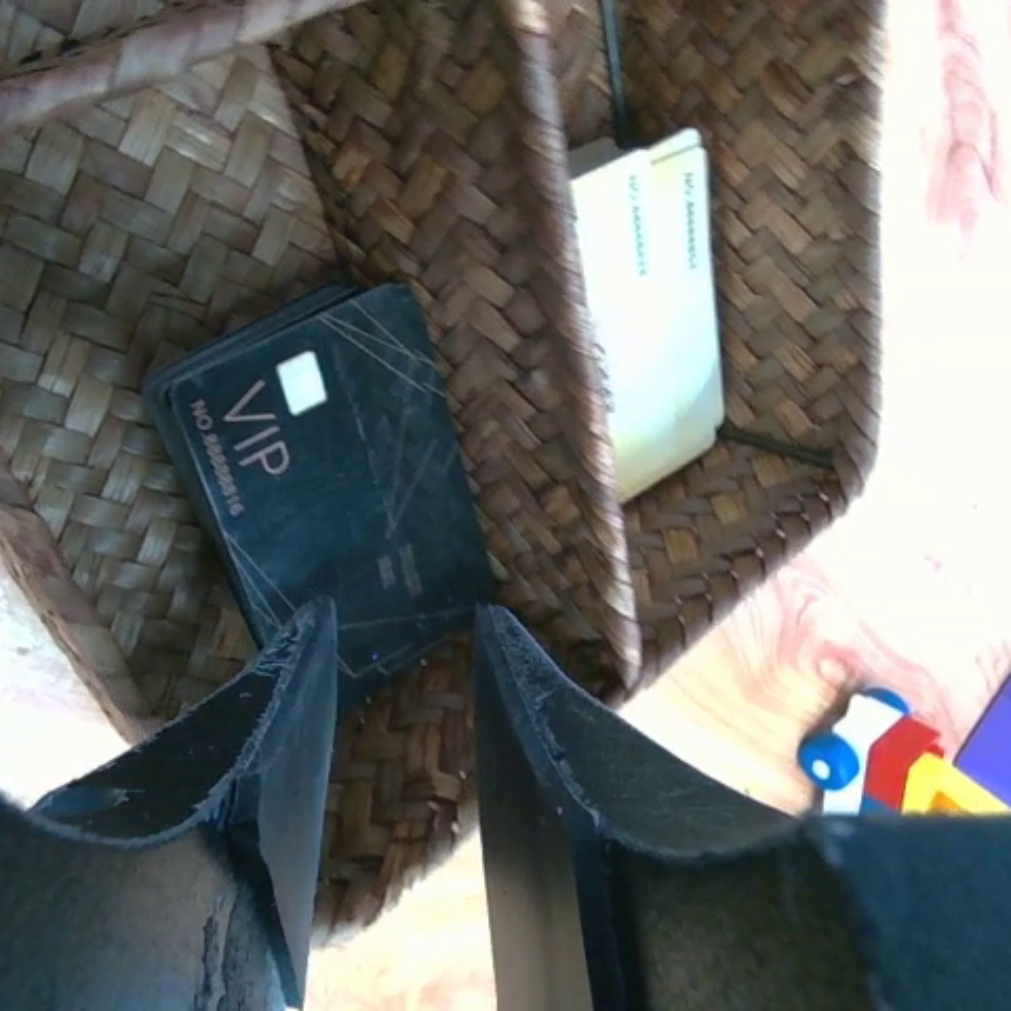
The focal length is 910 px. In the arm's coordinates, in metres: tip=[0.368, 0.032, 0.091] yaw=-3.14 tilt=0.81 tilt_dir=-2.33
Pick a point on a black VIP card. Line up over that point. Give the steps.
Black VIP card: at (300, 411)
Where the gripper would land: (260, 530)
Error right in the image: about 0.010 m
Error up in the image: about 0.023 m
Image right, in the arm's axes = (cos(yaw), sin(yaw)) = (cos(-3.14), sin(-3.14)) = (-1.000, -0.002)
Image up, in the arm's axes = (-sin(yaw), cos(yaw)) = (0.002, -1.000)
Move = error right * image right + error up * image up = 0.010 * (-1.000, -0.002) + 0.023 * (0.002, -1.000) = (-0.010, -0.023) m
New position = tip + move = (0.368, 0.032) + (-0.010, -0.023) = (0.358, 0.009) m
Distance to move = sqrt((-0.010)^2 + (-0.023)^2) = 0.025 m
Lined up before the move (within 0.02 m)? 0.025 >= 0.02, so no
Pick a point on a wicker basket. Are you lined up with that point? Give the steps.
Wicker basket: at (70, 173)
Where the gripper would land: (260, 530)
Error right in the image: about -0.024 m
Error up in the image: about 0.068 m
Image right, in the arm's axes = (cos(yaw), sin(yaw)) = (cos(-3.14), sin(-3.14)) = (-1.000, -0.002)
Image up, in the arm's axes = (-sin(yaw), cos(yaw)) = (0.002, -1.000)
Move = error right * image right + error up * image up = -0.024 * (-1.000, -0.002) + 0.068 * (0.002, -1.000) = (0.024, -0.068) m
New position = tip + move = (0.368, 0.032) + (0.024, -0.068) = (0.392, -0.036) m
Distance to move = sqrt(0.024^2 + (-0.068)^2) = 0.072 m
Lined up (within 0.02 m)? 0.072 >= 0.02, so no
